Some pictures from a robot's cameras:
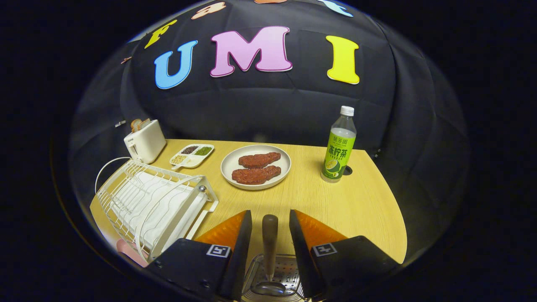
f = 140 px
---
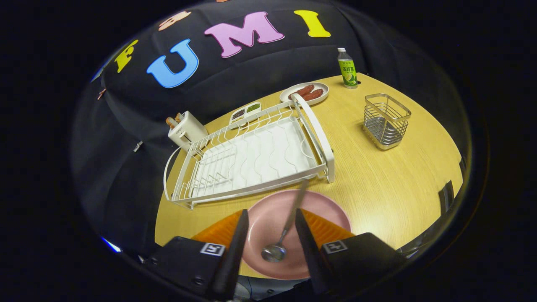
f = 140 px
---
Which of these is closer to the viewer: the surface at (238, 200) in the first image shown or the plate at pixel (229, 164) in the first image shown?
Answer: Of the plate at pixel (229, 164) in the first image shown and the surface at (238, 200) in the first image shown, the one nearer the lens is the surface at (238, 200) in the first image shown.
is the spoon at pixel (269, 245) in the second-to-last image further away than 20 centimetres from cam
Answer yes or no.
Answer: No.
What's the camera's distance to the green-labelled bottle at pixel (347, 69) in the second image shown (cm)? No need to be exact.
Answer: Looking through the camera, the green-labelled bottle at pixel (347, 69) in the second image shown is about 34 centimetres away.
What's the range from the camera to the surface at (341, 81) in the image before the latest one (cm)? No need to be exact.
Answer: Along the camera's viewing axis, the surface at (341, 81) in the image before the latest one is 43 centimetres out.
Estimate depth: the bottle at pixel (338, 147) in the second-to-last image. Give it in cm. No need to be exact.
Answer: The image puts the bottle at pixel (338, 147) in the second-to-last image at a depth of 26 centimetres.
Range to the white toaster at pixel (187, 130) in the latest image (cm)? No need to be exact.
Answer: The depth of the white toaster at pixel (187, 130) in the latest image is 45 centimetres.
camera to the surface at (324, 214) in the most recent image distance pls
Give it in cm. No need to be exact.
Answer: From where the picture was taken, the surface at (324, 214) in the most recent image is about 19 centimetres away.
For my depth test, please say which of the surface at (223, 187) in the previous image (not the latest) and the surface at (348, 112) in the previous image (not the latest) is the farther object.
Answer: Depth comparison of the surface at (223, 187) in the previous image (not the latest) and the surface at (348, 112) in the previous image (not the latest): the farther is the surface at (223, 187) in the previous image (not the latest).
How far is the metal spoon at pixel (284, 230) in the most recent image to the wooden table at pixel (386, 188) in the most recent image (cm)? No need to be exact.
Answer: A string stretched from the metal spoon at pixel (284, 230) in the most recent image to the wooden table at pixel (386, 188) in the most recent image would measure 20 centimetres.
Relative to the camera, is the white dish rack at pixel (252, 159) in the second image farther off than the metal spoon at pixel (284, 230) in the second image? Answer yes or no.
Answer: Yes.
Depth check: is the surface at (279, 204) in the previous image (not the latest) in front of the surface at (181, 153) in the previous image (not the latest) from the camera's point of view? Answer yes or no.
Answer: Yes.
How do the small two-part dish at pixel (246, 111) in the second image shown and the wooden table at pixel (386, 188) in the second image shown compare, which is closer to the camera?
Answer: When the small two-part dish at pixel (246, 111) in the second image shown and the wooden table at pixel (386, 188) in the second image shown are compared by distance to the camera, the closer is the wooden table.
